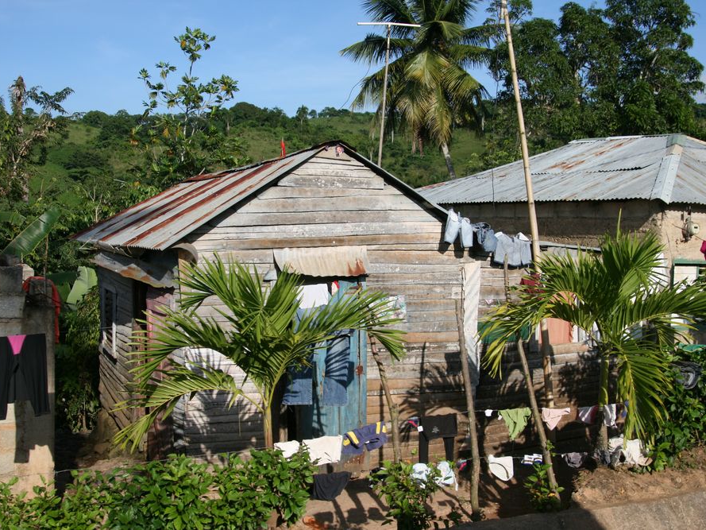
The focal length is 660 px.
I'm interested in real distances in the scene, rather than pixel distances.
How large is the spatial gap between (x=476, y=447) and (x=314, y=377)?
2.21m

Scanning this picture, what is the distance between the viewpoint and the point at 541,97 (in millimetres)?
25176

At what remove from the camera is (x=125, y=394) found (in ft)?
30.8

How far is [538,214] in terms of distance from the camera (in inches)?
464

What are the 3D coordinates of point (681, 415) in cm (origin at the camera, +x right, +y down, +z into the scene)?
(334, 152, 663)

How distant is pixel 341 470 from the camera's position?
8072mm

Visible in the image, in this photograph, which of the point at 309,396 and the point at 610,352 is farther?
the point at 309,396

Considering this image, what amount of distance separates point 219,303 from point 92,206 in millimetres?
10983

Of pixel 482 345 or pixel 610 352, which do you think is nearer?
pixel 610 352

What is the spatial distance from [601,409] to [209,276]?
407 centimetres

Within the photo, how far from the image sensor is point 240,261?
7788 mm

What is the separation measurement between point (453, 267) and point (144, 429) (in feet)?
15.2

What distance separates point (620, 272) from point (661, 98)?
2179 centimetres

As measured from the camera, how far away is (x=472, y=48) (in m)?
23.0

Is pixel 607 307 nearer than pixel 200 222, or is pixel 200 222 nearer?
pixel 607 307

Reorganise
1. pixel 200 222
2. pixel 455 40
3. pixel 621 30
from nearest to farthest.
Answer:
pixel 200 222 < pixel 455 40 < pixel 621 30

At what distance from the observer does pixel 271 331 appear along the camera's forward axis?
557 cm

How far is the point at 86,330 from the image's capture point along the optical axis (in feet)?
39.9

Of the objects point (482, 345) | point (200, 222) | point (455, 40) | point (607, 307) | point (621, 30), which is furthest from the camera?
point (621, 30)

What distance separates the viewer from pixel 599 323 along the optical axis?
6300mm

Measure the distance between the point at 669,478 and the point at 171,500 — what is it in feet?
15.6

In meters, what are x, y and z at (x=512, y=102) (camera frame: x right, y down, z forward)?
(6.46, -6.59, 26.50)

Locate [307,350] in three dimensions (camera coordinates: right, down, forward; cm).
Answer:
(-41, 77, 599)
